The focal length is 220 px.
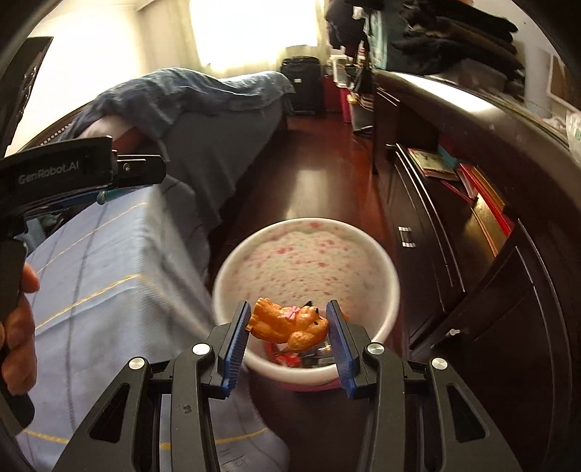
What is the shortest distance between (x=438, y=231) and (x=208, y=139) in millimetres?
773

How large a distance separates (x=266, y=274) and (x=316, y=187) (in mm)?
916

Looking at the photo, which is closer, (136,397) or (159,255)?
(136,397)

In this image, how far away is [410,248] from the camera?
56.6 cm

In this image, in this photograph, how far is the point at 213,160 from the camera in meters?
0.762

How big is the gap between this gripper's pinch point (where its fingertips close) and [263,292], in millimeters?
256

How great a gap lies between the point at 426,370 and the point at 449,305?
0.345m

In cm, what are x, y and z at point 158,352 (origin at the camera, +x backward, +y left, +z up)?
(-15.2, 11.0, -8.7)

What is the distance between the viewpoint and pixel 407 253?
591 mm

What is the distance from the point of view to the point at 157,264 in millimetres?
241

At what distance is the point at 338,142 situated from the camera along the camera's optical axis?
5.248 ft

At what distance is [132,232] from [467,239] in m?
0.568

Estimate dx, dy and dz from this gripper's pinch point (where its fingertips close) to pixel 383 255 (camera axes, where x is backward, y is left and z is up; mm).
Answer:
(-129, -118, 30)

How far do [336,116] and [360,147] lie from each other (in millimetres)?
1013

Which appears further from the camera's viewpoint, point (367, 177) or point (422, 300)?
point (367, 177)

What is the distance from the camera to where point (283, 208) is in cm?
107.7

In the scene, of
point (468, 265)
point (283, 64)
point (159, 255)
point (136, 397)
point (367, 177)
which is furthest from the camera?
point (283, 64)

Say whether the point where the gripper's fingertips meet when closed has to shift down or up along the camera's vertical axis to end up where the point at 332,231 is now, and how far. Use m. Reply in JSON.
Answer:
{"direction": "up", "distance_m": 0.063}

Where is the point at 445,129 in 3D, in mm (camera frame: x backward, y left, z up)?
(-292, -297, 227)

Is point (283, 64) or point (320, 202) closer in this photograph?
point (320, 202)

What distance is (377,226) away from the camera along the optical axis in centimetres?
91.8

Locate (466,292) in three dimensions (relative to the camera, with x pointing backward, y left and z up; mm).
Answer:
(-266, -288, -67)

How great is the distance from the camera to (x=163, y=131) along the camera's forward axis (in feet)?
1.393

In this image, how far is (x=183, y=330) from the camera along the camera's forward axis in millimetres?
229

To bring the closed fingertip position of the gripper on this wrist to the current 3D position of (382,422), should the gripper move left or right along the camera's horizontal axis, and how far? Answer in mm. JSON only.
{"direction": "right", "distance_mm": 24}

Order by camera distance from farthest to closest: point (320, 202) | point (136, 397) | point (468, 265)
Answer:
point (320, 202) > point (468, 265) > point (136, 397)

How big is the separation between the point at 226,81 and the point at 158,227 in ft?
2.820
